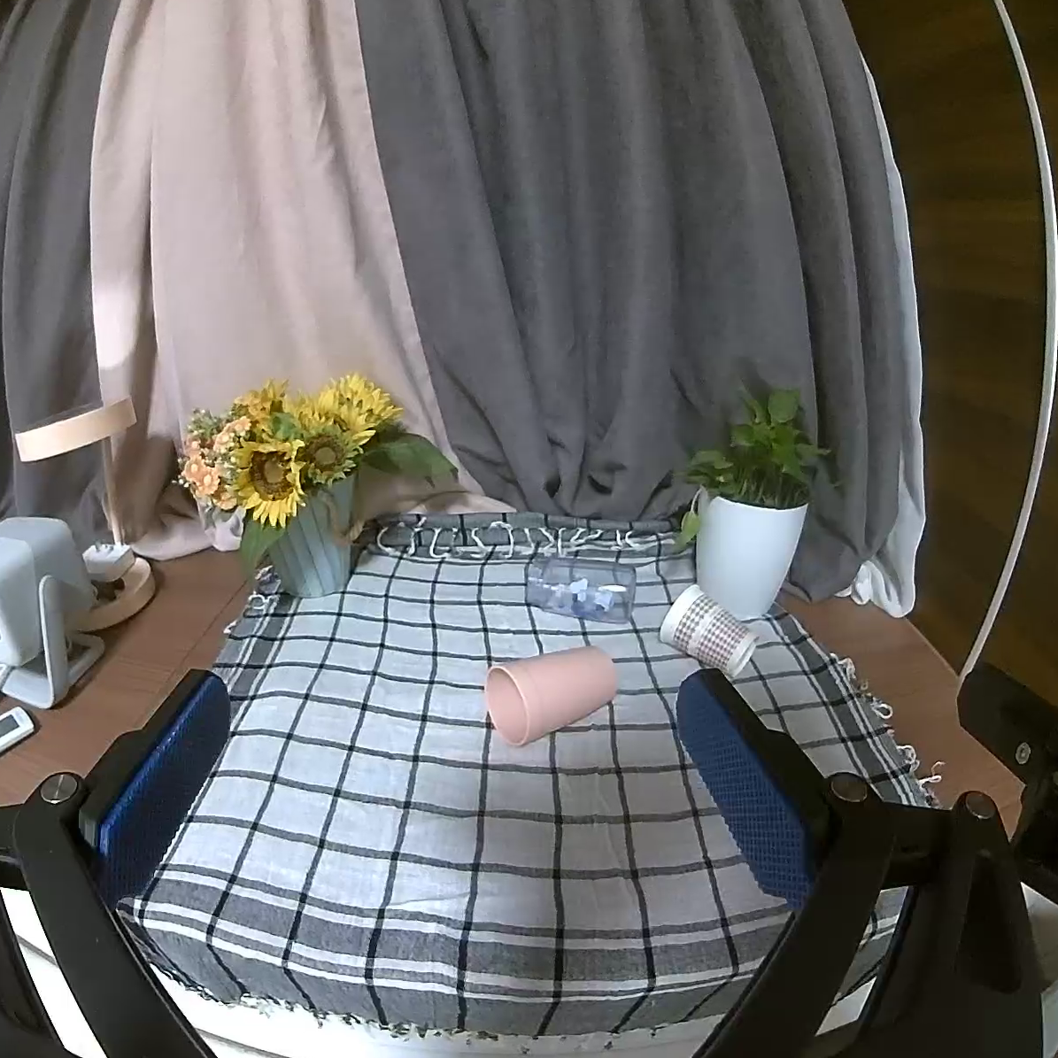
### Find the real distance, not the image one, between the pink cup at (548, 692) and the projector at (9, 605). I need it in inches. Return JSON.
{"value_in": 20.7}

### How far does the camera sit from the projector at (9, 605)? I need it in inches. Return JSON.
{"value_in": 16.0}

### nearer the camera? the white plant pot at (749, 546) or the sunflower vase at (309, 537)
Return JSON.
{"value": "white plant pot"}

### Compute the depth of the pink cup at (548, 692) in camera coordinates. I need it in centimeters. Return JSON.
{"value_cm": 42.6}

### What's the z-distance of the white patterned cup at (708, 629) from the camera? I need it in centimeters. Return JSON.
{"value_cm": 49.8}

